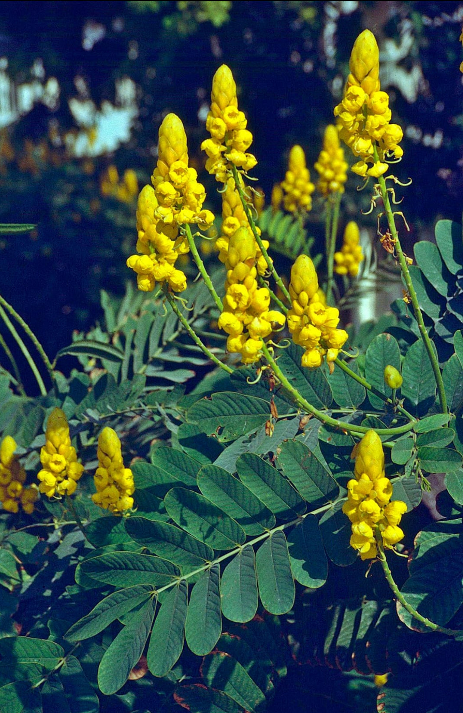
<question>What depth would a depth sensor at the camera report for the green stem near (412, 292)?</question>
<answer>~1.163 m</answer>
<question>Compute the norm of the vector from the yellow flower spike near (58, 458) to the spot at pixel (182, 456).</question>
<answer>~0.143 m</answer>
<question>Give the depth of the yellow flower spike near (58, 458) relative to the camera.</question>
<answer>~1.269 m</answer>
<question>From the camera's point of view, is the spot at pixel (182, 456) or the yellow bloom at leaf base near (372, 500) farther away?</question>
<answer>the spot at pixel (182, 456)</answer>
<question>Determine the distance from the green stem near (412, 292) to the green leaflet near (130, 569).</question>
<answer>~0.431 m</answer>
